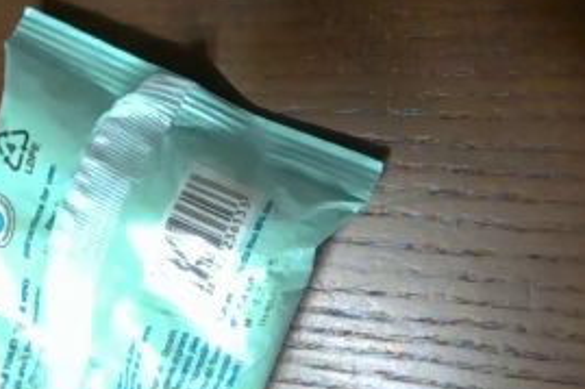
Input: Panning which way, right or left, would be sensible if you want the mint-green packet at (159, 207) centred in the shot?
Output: left
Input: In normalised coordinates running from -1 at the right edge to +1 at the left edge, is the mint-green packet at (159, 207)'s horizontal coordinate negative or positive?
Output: positive
